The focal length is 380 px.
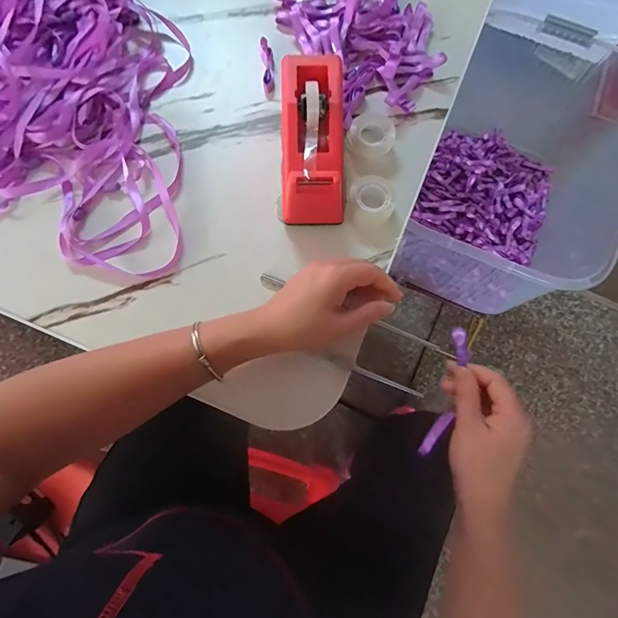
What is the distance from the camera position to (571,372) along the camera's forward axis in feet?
3.630

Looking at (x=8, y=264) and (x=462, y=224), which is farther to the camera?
(x=462, y=224)

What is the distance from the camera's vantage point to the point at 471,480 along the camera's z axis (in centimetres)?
30.2

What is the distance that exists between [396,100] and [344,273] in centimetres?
24.3

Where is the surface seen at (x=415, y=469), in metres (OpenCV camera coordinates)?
(0.131, 0.197, 0.466)

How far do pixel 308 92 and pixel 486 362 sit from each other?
981mm

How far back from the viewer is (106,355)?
0.274 metres

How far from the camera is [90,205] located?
39.1 cm

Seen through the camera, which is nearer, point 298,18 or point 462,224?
point 298,18

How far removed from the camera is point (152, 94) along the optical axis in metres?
0.430

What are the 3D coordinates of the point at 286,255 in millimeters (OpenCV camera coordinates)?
(-23, -54, 386)

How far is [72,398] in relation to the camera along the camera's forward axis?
0.847 feet

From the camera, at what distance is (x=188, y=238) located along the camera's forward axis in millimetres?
383

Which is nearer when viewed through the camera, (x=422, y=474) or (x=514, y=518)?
(x=422, y=474)

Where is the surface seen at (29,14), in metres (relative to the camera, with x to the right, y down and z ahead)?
(-0.320, -0.337, 0.434)

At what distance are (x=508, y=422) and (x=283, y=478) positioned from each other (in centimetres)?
76.6

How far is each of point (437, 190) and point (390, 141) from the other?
0.449m

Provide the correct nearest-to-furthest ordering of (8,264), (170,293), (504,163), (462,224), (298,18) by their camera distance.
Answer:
(170,293) < (298,18) < (8,264) < (462,224) < (504,163)

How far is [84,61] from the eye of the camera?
1.374 ft

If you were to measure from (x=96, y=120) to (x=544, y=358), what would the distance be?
1209 mm

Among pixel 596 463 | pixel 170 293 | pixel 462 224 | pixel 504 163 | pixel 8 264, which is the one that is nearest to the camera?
pixel 170 293

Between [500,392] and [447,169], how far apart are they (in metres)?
0.646

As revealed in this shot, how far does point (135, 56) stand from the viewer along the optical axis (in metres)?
0.443
